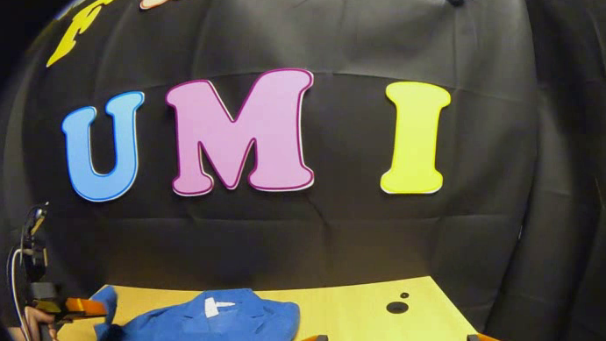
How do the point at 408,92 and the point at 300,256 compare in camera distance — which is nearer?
the point at 408,92

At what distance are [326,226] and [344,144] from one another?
0.226 metres

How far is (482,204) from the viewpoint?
64.2 centimetres

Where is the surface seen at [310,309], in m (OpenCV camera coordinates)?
(0.000, 0.366, 0.591)

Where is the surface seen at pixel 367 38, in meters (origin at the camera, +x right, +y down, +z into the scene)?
(0.118, -0.354, 0.581)

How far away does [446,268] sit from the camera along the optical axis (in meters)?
0.685

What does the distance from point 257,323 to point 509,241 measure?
76.2 centimetres

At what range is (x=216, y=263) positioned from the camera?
2.302ft

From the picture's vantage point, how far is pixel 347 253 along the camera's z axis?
0.683 metres

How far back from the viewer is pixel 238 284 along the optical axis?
716mm

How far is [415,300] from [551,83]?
793mm

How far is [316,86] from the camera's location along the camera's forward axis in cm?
60.0

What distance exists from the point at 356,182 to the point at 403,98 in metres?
0.248

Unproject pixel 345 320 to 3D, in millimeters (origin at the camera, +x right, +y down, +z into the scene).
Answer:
(75, 368, 529)

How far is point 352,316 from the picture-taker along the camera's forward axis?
21.38 inches

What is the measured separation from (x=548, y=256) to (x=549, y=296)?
0.478 feet

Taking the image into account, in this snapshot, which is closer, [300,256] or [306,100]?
[306,100]

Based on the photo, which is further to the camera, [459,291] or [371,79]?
[459,291]

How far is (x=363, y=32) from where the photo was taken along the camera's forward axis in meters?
0.579

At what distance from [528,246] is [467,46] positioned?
26.98 inches

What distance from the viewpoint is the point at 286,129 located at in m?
0.616
